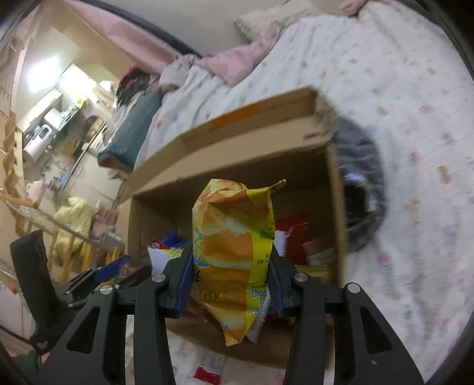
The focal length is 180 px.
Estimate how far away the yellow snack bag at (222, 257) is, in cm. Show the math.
Actual size ≈ 4.2 cm
Edge pixels: (192, 252), (268, 265)
Size in the image = √((268 − 192)² + (265 − 252)²) = 77 px
Depth = focal length × actual size ÷ size in the image = 180 × 4.2 ÷ 77 = 9.8 cm
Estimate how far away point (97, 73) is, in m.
1.92
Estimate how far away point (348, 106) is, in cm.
25.6
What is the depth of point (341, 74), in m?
0.29
